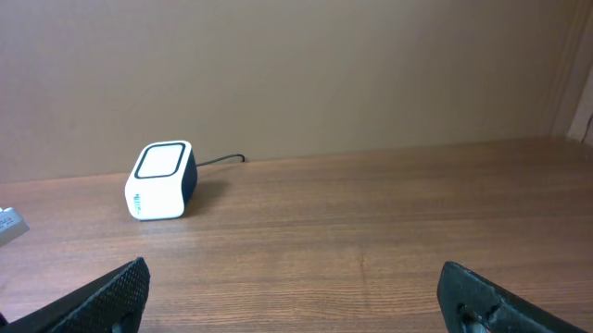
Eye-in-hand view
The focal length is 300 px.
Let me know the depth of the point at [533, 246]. The camera is 0.345 metres from the point at [533, 246].
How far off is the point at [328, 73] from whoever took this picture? Depth: 0.563 metres.
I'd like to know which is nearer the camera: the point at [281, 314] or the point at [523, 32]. Should be the point at [281, 314].
